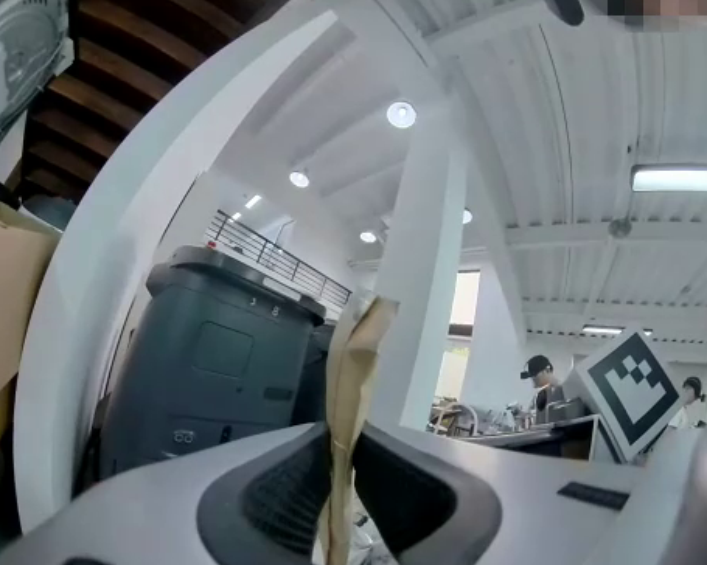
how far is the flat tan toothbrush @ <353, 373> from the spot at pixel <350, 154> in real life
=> Best guess: 5.63 m.
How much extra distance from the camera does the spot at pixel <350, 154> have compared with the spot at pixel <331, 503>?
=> 4.85 m farther.
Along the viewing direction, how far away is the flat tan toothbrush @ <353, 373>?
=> Maybe 0.09 m.
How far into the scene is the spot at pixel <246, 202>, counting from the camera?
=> Estimated at 5.55 m.
